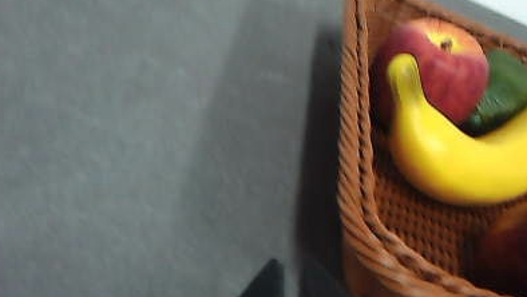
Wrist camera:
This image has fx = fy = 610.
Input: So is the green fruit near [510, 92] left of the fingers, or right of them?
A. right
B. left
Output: A.
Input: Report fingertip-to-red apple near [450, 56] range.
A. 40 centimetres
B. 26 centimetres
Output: B.
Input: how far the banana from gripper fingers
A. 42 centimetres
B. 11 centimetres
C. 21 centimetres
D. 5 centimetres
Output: C.
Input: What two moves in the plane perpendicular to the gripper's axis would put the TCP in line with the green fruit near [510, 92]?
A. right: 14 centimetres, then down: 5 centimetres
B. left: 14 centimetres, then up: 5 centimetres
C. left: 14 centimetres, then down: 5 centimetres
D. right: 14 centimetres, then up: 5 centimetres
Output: A.
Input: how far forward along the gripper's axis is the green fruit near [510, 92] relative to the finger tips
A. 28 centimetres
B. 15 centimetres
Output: A.
